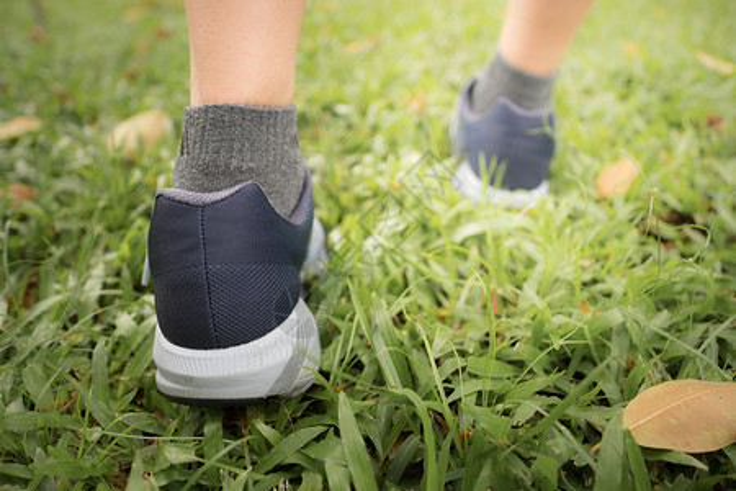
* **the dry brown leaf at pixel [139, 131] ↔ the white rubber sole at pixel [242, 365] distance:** 35 centimetres
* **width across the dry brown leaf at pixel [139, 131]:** 4 centimetres
